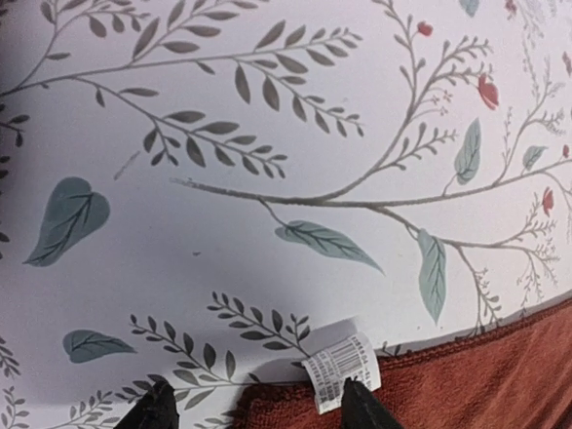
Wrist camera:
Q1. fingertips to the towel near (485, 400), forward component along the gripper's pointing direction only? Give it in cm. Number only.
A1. 1.9

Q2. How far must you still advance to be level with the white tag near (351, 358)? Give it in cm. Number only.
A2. 1.2

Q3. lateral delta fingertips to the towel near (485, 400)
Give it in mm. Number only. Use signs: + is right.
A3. +121

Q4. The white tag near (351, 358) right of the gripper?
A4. yes

